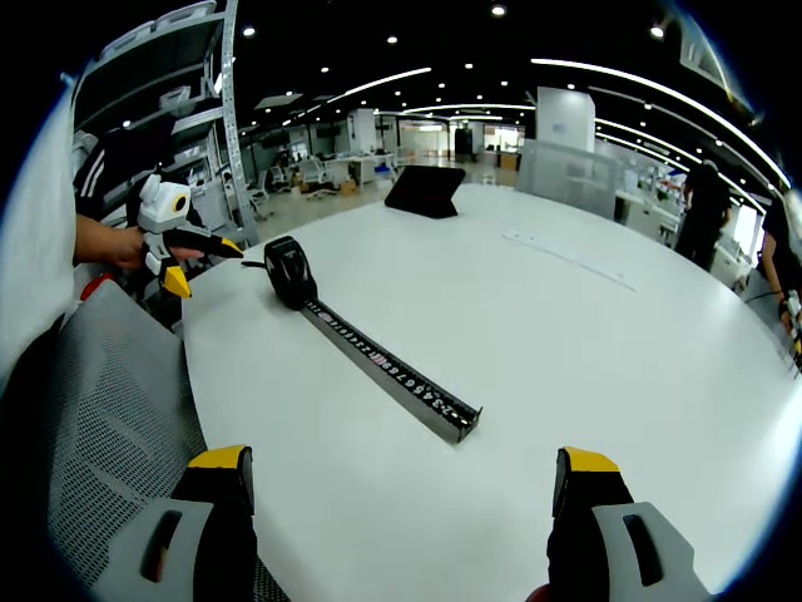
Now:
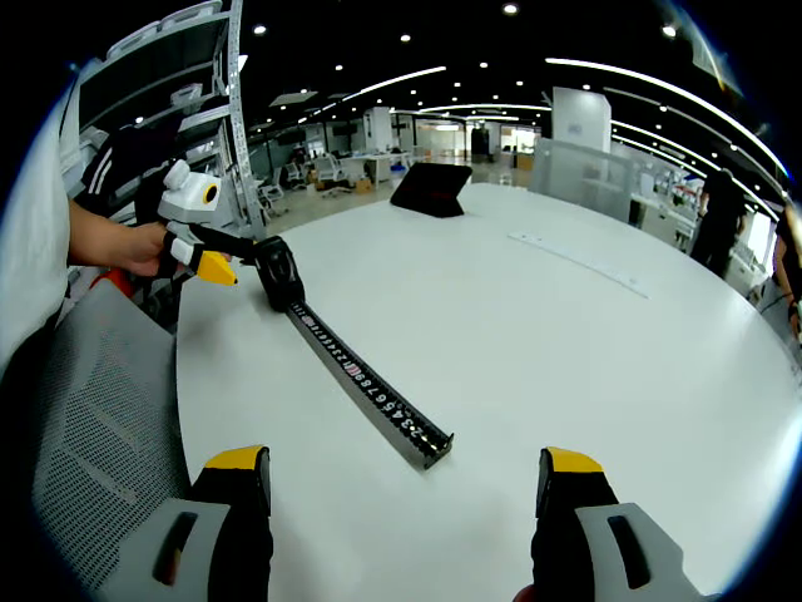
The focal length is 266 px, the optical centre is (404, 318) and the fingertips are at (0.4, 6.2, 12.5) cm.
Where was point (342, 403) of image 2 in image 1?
[367, 390]
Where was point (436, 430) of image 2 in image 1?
[465, 406]
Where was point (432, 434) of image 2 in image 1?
[461, 410]
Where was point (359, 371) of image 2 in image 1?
[384, 360]
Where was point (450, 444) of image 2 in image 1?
[478, 418]
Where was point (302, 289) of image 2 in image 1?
[315, 287]
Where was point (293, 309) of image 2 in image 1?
[308, 306]
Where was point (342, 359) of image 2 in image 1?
[366, 350]
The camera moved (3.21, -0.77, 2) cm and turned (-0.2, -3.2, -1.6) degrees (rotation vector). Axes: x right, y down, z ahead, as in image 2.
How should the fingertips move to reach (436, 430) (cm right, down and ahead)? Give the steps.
Match in image 1: (465, 406)
Lens distortion: small
With the camera's turn undone = (465, 406) rotated by (0.2, 3.2, 1.6) degrees = (478, 408)
Disparity in x = 478 - 436 = 42 px
Pixels from centre = 478 - 404 = 74 px
Depth = (focal length * move right - pixels from centre * move ahead) / disparity = (266 * 3.21 - 74 * 2) / 42 = (853.86 - 148) / 42 = 705.86 / 42 = 16.8 cm
Right of the camera ~ 2.2 cm
Down from the camera ~ 7.6 cm
From the fingertips = (right, down, depth) - fingertips = (2.2, 7.6, 16.8) - (0.4, 6.2, 12.5) = (1.8, 1.4, 4.3) cm
Between the fingers? no
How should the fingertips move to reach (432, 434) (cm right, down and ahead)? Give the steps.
Match in image 1: (461, 410)
Lens distortion: small
With the camera's turn undone = (461, 410) rotated by (0.2, 3.2, 1.6) degrees = (474, 412)
Disparity in x = 474 - 432 = 42 px
Pixels from centre = 474 - 404 = 70 px
Depth = (focal length * move right - pixels from centre * move ahead) / disparity = (266 * 3.21 - 70 * 2) / 42 = (853.86 - 140) / 42 = 713.86 / 42 = 17.0 cm
Right of the camera ~ 1.9 cm
Down from the camera ~ 8.0 cm
From the fingertips = (right, down, depth) - fingertips = (1.9, 8.0, 17.0) - (0.4, 6.2, 12.5) = (1.5, 1.8, 4.5) cm
Between the fingers? no
